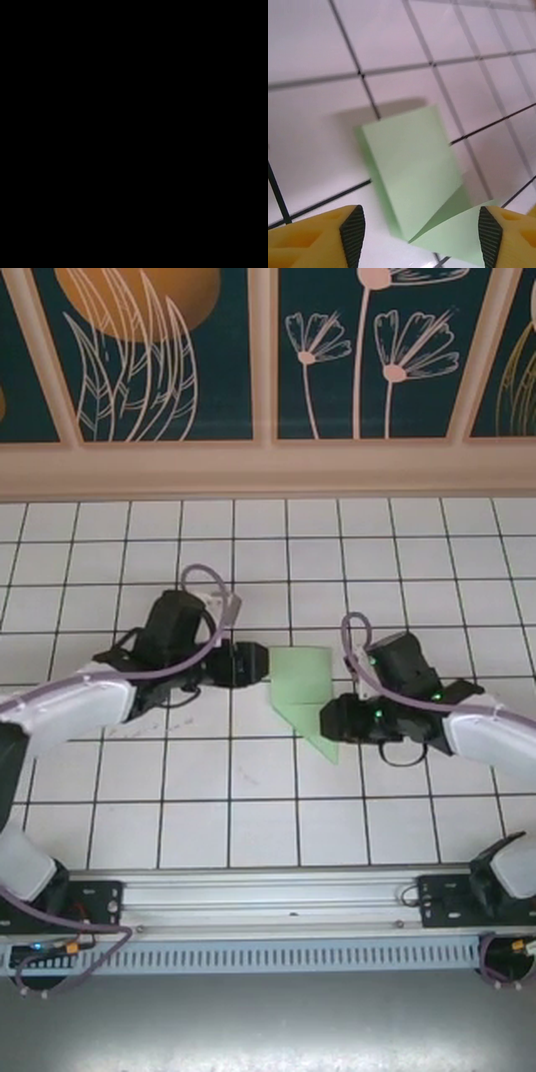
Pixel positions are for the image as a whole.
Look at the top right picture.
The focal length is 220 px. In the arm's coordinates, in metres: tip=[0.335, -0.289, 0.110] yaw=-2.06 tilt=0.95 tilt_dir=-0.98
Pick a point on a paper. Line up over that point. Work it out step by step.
Paper: pixel (411, 162)
Spot straight below the gripper: (348, 214)
Error right in the picture: about 0.058 m
Error up in the picture: about 0.051 m
Picture right, in the arm's axes = (cos(yaw), sin(yaw)) = (cos(-2.06), sin(-2.06)) = (-0.470, -0.883)
Picture up, in the arm's axes = (-sin(yaw), cos(yaw)) = (0.883, -0.470)
Move = error right * picture right + error up * picture up = 0.058 * (-0.470, -0.883) + 0.051 * (0.883, -0.470) = (0.018, -0.075) m
Goal = tip + move = (0.335, -0.289) + (0.018, -0.075) = (0.353, -0.364) m
Distance to move = sqrt(0.018^2 + (-0.075)^2) = 0.077 m
Lined up before moving (within 0.02 m)? 0.077 >= 0.02, so no
